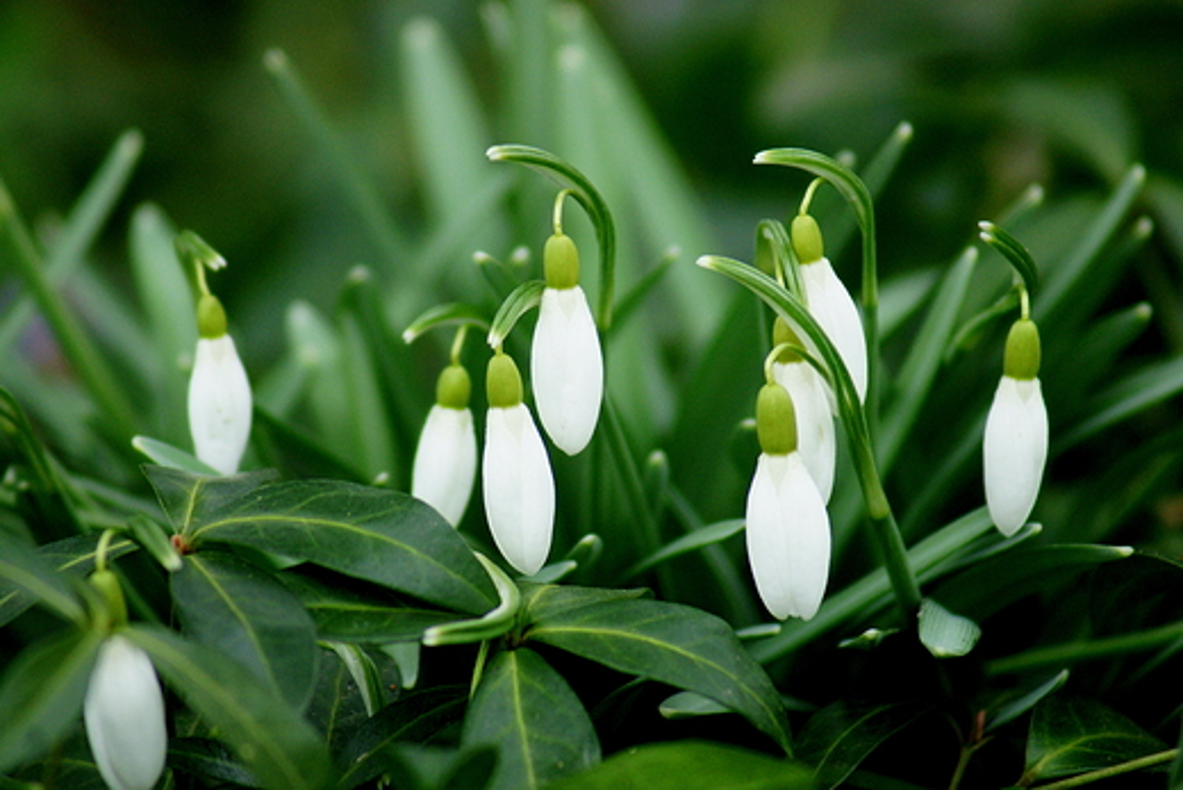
Measured in 3D, the distance from the snowdrop flower at pixel (786, 515) to the white petal at pixel (567, 369) is 1.3 inches.
Along the camera's viewing axis, the snowdrop flower at pixel (786, 515) is 7.1 inches out.
Of the two, the white petal at pixel (567, 369) and point (1104, 499), the one nearest the camera is the white petal at pixel (567, 369).
Measured from the camera, the broad green leaf at pixel (335, 533) is 7.1 inches away.
When point (1090, 349) and point (262, 615) are compared by distance to the camera, the closer is point (262, 615).
From where the picture was taken, the pointed leaf at pixel (669, 654) is about 7.0 inches away.
